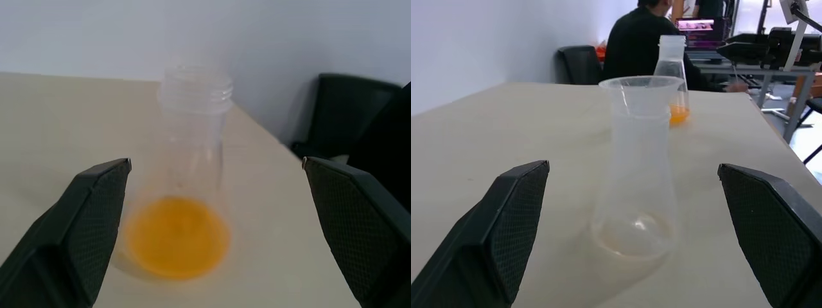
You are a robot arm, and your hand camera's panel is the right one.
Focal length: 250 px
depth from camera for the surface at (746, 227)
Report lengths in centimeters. Around 8.0 cm.
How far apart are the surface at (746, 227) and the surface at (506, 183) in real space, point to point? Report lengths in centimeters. Around 7.5 cm.
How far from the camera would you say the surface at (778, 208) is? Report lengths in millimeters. Around 67 mm.
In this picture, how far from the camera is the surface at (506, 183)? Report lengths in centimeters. Around 7.2 cm.
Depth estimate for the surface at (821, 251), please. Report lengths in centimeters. Around 5.6 cm.
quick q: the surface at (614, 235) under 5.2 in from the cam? No.
